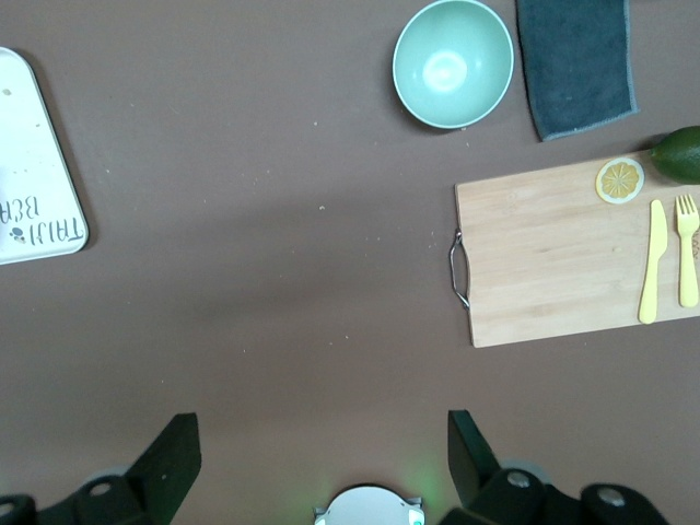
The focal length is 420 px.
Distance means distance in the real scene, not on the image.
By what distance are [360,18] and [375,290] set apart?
0.348 metres

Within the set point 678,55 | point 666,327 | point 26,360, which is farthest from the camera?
point 26,360

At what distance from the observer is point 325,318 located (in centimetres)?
61.9

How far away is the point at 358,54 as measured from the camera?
0.517 m

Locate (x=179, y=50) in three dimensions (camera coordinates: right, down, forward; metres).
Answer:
(-0.216, -0.267, 0.525)

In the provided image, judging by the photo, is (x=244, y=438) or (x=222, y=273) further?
(x=244, y=438)

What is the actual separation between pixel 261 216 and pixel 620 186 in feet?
1.538

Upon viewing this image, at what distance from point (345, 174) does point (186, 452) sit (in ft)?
1.510

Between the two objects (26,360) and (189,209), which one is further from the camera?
(26,360)

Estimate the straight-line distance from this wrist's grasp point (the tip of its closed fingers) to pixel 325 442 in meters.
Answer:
0.565

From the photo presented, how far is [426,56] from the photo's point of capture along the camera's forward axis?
0.502 metres

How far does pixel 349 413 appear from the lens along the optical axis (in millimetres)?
664

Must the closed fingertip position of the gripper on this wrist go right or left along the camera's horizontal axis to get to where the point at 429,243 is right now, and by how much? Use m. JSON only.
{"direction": "right", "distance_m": 0.116}

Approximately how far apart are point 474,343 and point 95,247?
22.05 inches

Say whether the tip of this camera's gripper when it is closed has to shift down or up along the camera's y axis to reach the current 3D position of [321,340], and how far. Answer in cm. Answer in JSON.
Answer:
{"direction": "down", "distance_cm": 5.4}

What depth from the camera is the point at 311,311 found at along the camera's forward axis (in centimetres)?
61.6

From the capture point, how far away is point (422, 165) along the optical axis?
55.2 cm

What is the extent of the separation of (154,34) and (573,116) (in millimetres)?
531

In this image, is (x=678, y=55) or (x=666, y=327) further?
(x=666, y=327)

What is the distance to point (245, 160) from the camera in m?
0.559

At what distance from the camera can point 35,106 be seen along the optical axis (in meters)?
0.548

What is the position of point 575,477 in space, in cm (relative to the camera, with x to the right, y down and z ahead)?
(36.2, 34.5, 67.9)

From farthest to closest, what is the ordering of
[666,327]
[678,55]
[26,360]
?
[26,360] → [666,327] → [678,55]

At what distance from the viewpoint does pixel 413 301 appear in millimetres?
606

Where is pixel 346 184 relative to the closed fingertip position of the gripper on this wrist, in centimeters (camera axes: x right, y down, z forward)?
(0.2, -16.6, 39.9)

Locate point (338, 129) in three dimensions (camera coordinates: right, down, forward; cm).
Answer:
(-1.8, -17.3, 54.3)

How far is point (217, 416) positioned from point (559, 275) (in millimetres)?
558
